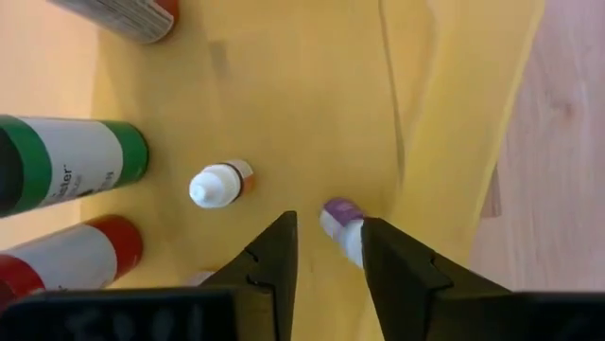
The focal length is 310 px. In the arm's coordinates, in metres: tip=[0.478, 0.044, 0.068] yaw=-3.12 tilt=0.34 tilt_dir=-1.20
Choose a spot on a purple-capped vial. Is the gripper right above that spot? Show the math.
Purple-capped vial: pixel (342, 225)
Going straight down, the gripper lands at: (336, 210)
Offset right in the picture: about 0.004 m
Offset up in the picture: about -0.006 m
Picture right, in the arm's axes = (cos(yaw), sin(yaw)) = (cos(-3.12), sin(-3.12)) = (-1.000, -0.022)
Picture up, in the arm's axes = (-sin(yaw), cos(yaw)) = (0.022, -1.000)
Move = offset right * picture right + offset up * picture up = 0.004 * (-1.000, -0.022) + (-0.006) * (0.022, -1.000) = (-0.004, 0.006) m
New position = tip + move = (0.478, 0.044) + (-0.004, 0.006) = (0.474, 0.050) m
Distance to move = sqrt((-0.004)^2 + 0.006^2) = 0.007 m
Lined up (within 0.02 m)? 0.007 < 0.02, so yes
